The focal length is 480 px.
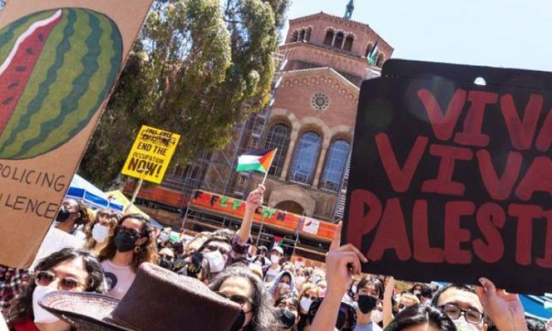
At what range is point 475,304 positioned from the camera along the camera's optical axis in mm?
3006

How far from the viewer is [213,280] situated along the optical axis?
9.78 feet

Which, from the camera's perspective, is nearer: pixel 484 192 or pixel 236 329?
pixel 484 192

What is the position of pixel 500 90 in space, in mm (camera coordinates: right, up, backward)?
(928, 310, -2019)

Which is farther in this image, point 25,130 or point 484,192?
point 484,192

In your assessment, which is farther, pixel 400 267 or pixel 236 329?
pixel 236 329

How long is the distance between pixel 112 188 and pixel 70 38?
20001 mm

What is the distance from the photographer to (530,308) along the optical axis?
10.8 meters

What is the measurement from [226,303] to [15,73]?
98cm

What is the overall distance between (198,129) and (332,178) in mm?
14684

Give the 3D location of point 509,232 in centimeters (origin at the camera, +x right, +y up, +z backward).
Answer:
(89, -26, -186)

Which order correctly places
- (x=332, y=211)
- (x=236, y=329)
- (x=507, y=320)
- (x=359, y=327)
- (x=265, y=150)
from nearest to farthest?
(x=507, y=320) < (x=236, y=329) < (x=359, y=327) < (x=265, y=150) < (x=332, y=211)

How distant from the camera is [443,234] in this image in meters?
1.89

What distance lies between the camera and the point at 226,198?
29.8 m

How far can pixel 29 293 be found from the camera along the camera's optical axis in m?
2.56

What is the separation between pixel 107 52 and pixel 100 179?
19226 mm

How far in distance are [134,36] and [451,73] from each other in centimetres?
129

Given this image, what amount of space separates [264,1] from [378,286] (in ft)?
67.1

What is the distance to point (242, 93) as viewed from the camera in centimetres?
2134

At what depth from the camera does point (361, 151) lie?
78.2 inches

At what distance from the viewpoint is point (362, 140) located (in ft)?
6.58

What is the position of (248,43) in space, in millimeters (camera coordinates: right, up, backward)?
(-1222, 5499, -21991)

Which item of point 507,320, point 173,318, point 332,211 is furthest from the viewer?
point 332,211
